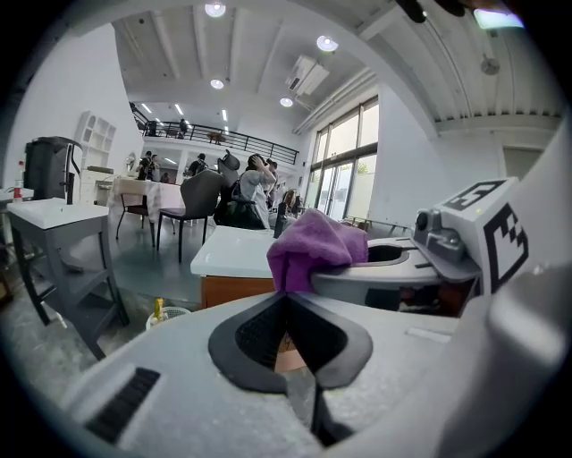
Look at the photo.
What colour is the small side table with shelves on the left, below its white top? Dark grey
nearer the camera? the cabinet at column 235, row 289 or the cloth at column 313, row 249 the cloth
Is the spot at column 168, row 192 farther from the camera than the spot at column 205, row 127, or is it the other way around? the spot at column 205, row 127
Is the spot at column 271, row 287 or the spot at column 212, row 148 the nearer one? the spot at column 271, row 287
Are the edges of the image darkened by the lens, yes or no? Yes
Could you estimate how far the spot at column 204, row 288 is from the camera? about 29.4 centimetres
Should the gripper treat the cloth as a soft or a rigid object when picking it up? Soft
